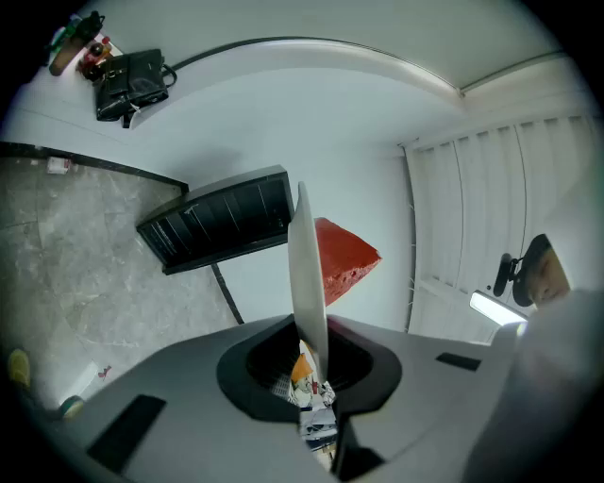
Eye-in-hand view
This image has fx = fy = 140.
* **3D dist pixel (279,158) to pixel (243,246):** 99 centimetres
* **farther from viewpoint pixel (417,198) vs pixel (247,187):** Pixel (417,198)
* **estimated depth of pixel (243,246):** 86 centimetres
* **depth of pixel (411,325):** 210 centimetres
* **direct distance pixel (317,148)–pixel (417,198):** 146 centimetres
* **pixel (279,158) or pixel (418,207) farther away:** Pixel (418,207)
